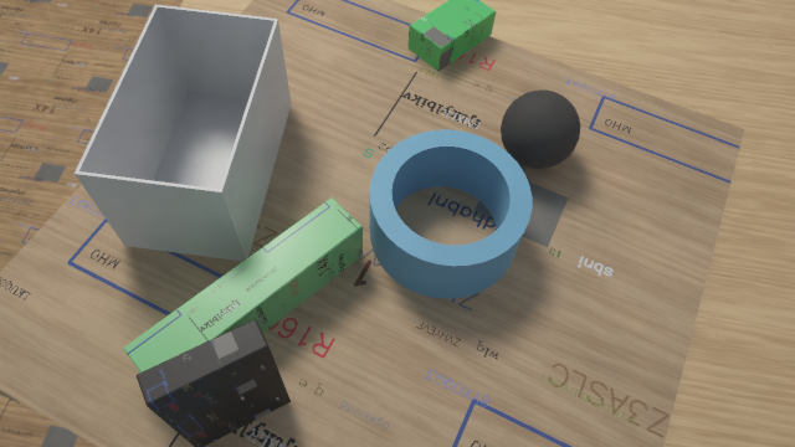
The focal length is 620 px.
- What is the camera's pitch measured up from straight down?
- 31°.
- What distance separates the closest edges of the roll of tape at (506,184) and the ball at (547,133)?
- 1.9 cm.
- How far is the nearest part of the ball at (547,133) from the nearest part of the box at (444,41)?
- 7.9 cm.
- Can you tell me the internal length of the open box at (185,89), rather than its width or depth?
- 13.9 cm.
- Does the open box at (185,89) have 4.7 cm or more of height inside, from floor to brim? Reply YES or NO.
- YES.
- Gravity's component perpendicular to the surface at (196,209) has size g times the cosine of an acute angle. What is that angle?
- 90°.
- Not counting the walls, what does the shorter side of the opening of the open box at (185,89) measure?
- 8.1 cm.
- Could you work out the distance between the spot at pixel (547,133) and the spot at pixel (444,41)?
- 12.9 cm.
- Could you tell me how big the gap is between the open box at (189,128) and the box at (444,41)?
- 11.3 cm.
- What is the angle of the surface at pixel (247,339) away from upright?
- 90°.
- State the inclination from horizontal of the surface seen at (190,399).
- 90°.
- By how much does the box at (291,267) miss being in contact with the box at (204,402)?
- 1.6 cm.
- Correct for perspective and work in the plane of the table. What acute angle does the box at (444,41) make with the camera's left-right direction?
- 44°.
